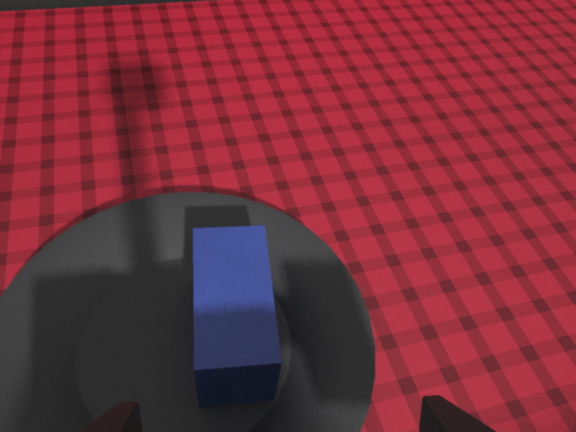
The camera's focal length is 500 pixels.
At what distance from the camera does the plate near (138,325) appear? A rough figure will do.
I'd estimate 24 centimeters.
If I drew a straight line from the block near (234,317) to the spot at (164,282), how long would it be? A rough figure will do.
It comes to 7 centimeters.
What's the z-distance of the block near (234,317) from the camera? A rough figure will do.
Around 20 centimeters.
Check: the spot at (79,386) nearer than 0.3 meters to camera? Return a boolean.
true
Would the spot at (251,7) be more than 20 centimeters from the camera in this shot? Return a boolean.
true
